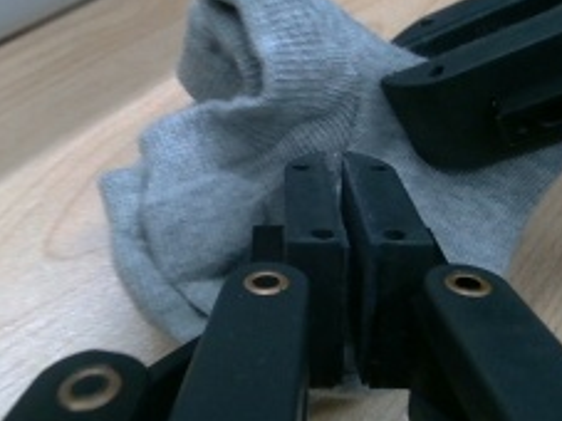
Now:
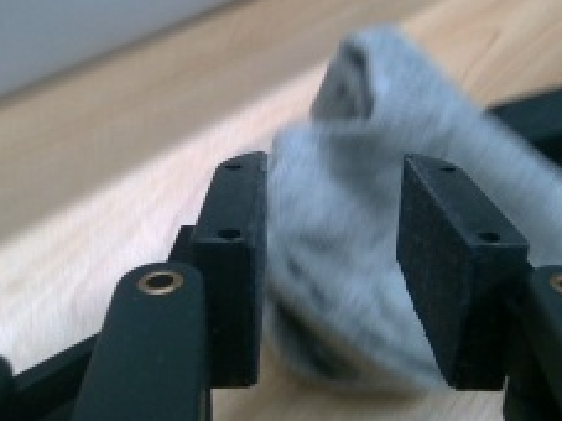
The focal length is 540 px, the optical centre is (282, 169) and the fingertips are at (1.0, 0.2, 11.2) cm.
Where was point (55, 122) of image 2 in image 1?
out of view
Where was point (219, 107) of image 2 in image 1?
[121, 90]
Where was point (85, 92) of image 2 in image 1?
out of view
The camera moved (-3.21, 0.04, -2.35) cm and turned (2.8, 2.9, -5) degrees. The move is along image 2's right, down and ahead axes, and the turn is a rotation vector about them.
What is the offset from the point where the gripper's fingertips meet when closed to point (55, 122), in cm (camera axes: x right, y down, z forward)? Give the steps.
Same point in image 1: out of view, so can't triangulate
Depth by eye ≈ 16.3 cm
Right of the camera = (x - centre x) · depth / focal length = (55 - 282) · 16.3 / 540 = -6.9 cm
Down from the camera = (y - centre y) · depth / focal length = (122 - 169) · 16.3 / 540 = -1.4 cm
From the fingertips = (right, down, depth) - fingertips = (-6.9, -1.4, 16.3) - (1.0, 0.2, 11.2) = (-7.9, -1.6, 5.1) cm
Between the fingers? no
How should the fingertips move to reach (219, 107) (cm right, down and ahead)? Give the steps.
Same point in image 1: (121, 90)
Lens distortion: small
With the camera's turn undone = (121, 90) rotated by (-2.8, -2.9, 5) degrees = (98, 101)
Parallax in x = 98 - 219 = -121 px
Pixels from centre = 98 - 282 = -184 px
Depth = (focal length · move right - pixels from centre · move ahead) / parallax = (540 · (-3.21) - (-184) · (-2.35)) / (-121) = (-1733.4 - 432.4) / (-121) = -2165.8 / (-121) = 17.9 cm
Right of the camera = (x - centre x) · depth / focal length = (219 - 282) · 17.9 / 540 = -2.1 cm
Down from the camera = (y - centre y) · depth / focal length = (107 - 169) · 17.9 / 540 = -2.1 cm
From the fingertips = (right, down, depth) - fingertips = (-2.1, -2.1, 17.9) - (1.0, 0.2, 11.2) = (-3.1, -2.3, 6.7) cm
Between the fingers? no
